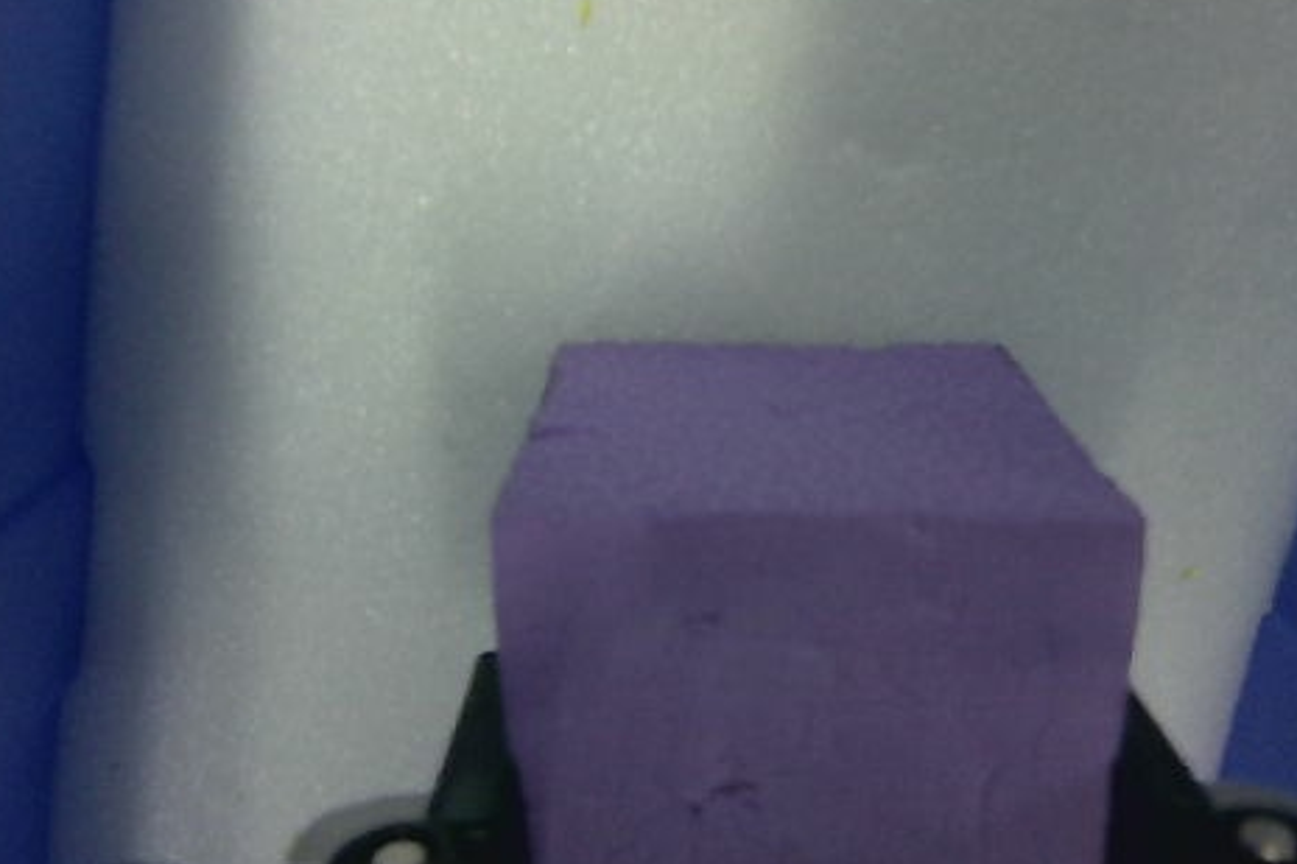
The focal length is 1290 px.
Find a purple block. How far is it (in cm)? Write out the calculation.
Location: (820, 585)
Opposite edges: (501, 631), (1130, 631)
Size in pixels = 1130 - 501 = 629 px
True size ≈ 5.8 cm
Depth = focal length * true size / size in pixels = 1290 * 5.8 / 629 = 11.9 cm
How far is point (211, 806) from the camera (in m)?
0.19
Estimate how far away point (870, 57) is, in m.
0.17
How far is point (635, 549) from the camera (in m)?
0.12
